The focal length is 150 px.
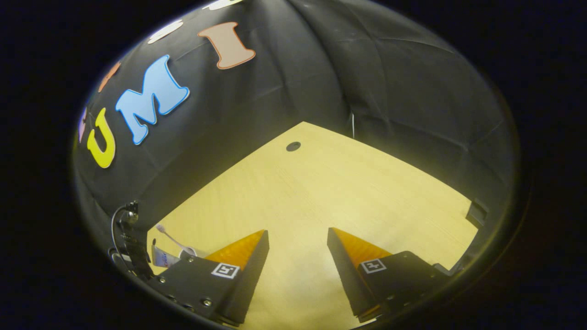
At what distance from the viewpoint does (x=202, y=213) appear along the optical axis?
463 millimetres

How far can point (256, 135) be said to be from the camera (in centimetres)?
58.3

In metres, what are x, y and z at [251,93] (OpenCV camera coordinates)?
(-0.142, -0.362, 0.462)

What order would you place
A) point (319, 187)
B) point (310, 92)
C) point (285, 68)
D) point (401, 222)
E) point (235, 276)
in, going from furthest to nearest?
point (310, 92) > point (285, 68) > point (319, 187) > point (401, 222) > point (235, 276)

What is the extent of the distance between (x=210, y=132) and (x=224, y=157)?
137 mm

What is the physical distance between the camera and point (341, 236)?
123 millimetres

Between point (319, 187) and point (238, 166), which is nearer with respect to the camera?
point (319, 187)

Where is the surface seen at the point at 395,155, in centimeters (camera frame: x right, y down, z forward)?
(40.0, -10.3, 46.3)

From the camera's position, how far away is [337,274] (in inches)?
7.57

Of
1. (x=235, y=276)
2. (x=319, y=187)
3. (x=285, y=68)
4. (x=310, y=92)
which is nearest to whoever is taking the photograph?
(x=235, y=276)

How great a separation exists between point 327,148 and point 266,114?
0.299 meters

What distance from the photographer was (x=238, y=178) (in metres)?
0.515

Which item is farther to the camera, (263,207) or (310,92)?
(310,92)

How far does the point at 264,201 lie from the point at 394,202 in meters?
0.303

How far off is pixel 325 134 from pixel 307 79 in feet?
0.926

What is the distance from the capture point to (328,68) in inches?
17.90

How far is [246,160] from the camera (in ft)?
1.919

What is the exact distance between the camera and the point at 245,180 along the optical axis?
0.491m

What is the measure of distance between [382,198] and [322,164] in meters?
0.190

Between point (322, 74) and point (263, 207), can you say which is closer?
point (263, 207)

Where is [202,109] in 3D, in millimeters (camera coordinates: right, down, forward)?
(-304, -277, 412)

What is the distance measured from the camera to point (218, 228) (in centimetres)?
38.2

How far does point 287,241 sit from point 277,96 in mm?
560
